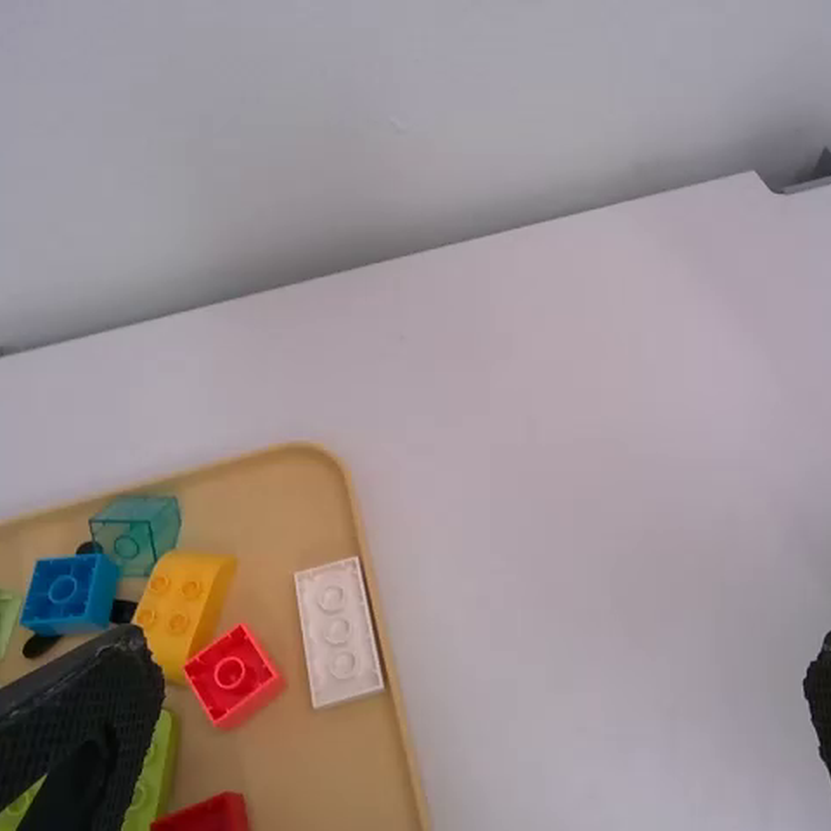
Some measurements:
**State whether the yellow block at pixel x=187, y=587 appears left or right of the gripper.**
Left.

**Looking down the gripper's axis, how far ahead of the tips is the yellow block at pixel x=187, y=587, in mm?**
183 millimeters.

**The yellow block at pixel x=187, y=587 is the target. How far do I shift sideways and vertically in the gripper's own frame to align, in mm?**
138 millimeters to the left / 139 millimeters down.

